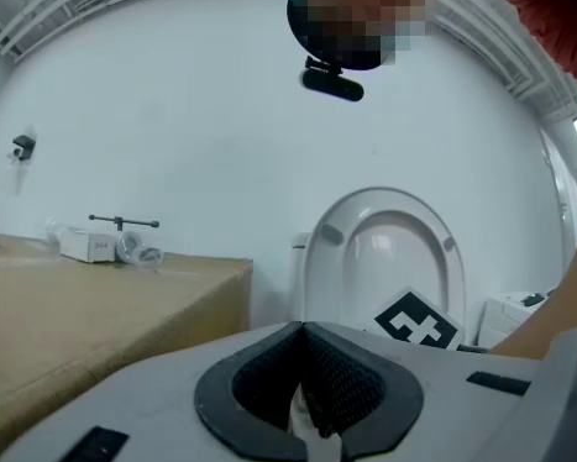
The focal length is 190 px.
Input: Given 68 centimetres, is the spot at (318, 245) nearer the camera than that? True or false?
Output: True
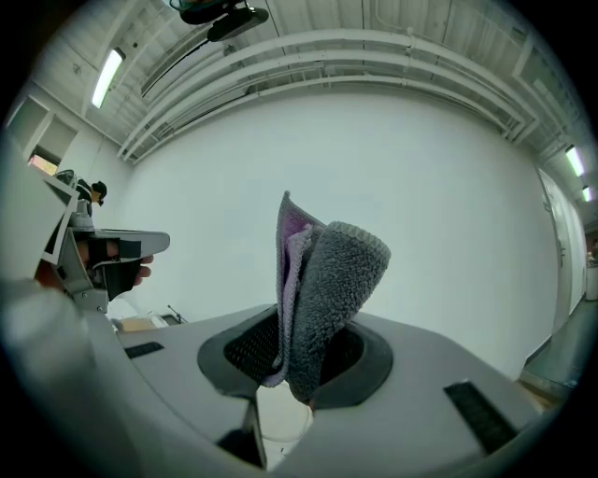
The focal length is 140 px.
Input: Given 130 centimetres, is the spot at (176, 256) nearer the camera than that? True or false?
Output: True
